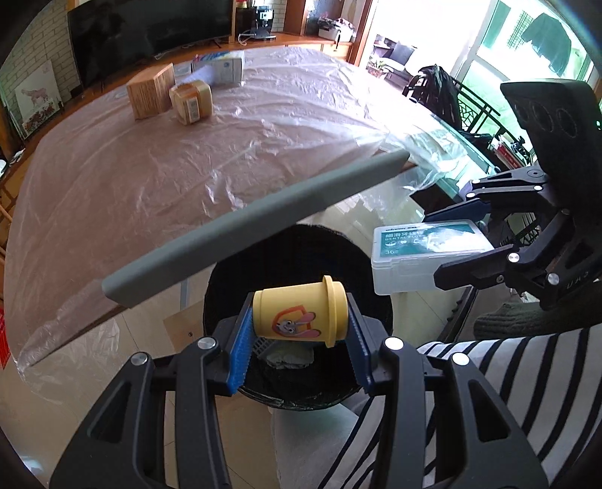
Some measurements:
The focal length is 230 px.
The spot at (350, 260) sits 0.315m from the camera.
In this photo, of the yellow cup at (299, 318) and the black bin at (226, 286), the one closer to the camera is the yellow cup.
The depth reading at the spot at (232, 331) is 0.085m.
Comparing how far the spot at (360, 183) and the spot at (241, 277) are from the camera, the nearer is the spot at (360, 183).
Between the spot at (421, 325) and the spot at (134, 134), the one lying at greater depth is the spot at (421, 325).
